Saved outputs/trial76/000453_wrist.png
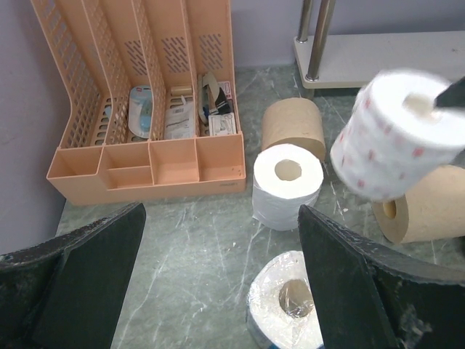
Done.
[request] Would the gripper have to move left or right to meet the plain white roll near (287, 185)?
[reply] right
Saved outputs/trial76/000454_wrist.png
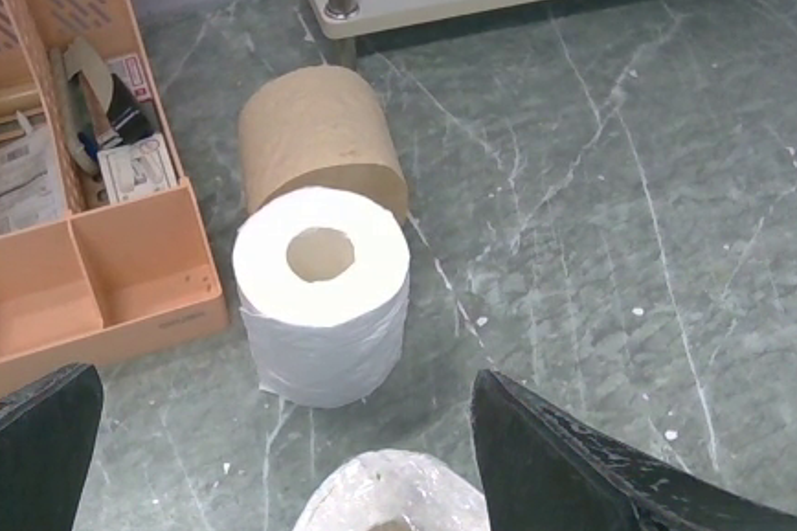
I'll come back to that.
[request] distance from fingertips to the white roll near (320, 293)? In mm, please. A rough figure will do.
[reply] about 265 mm
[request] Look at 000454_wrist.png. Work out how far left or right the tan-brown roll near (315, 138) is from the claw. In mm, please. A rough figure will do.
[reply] left 3 mm
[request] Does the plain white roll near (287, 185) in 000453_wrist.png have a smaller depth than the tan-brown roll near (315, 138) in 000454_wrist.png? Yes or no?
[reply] yes
